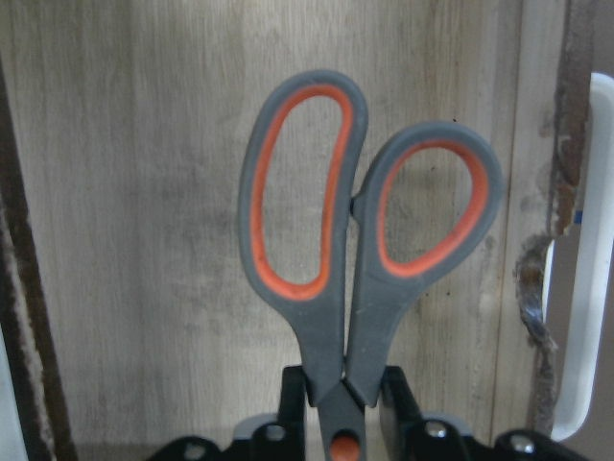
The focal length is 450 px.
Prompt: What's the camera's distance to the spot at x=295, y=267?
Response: From the viewpoint of this photo, the spot at x=295, y=267 is 22.6 cm away.

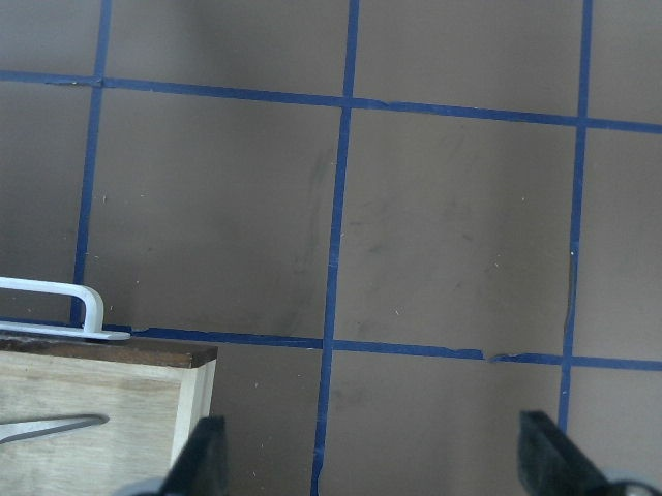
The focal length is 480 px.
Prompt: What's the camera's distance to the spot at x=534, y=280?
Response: From the viewpoint of this photo, the spot at x=534, y=280 is 47.6 cm away.

